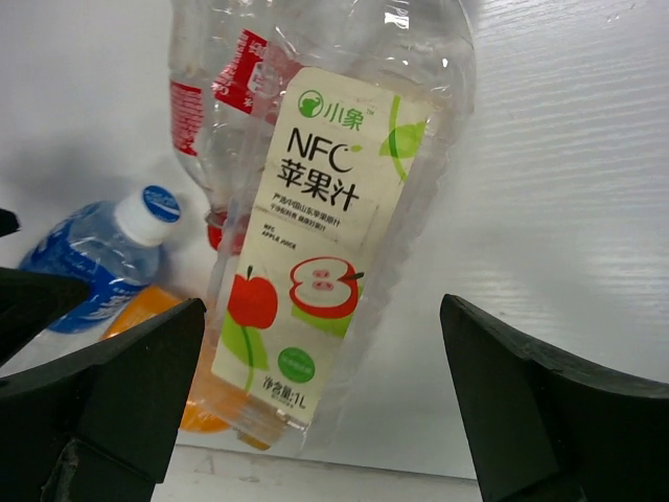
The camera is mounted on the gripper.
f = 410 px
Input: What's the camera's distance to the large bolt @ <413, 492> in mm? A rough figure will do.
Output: I don't see the large bolt anywhere in the frame.
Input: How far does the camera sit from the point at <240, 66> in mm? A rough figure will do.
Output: approx. 171 mm
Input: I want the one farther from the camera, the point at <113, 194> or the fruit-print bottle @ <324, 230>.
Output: the point at <113, 194>
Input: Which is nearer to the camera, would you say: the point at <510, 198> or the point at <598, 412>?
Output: the point at <598, 412>
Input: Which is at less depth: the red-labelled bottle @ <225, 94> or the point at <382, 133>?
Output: the point at <382, 133>
